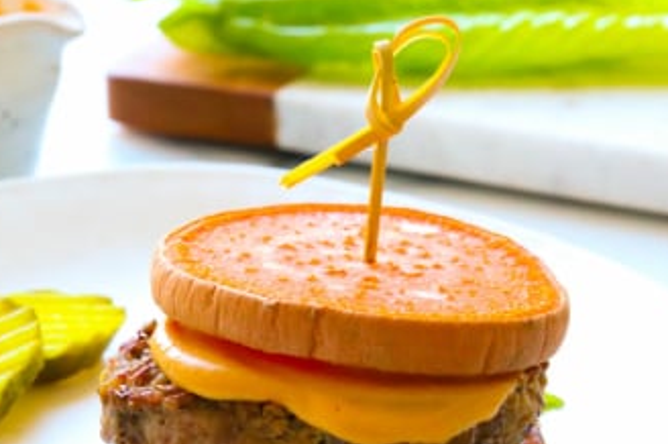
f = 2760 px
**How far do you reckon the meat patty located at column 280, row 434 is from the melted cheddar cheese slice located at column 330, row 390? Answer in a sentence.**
The meat patty located at column 280, row 434 and the melted cheddar cheese slice located at column 330, row 390 are 0.013 m apart.

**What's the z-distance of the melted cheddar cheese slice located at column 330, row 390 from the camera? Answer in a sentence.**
The melted cheddar cheese slice located at column 330, row 390 appears at a camera distance of 0.506 m.

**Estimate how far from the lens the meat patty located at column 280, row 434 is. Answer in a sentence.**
The camera sees the meat patty located at column 280, row 434 at a depth of 0.510 m.

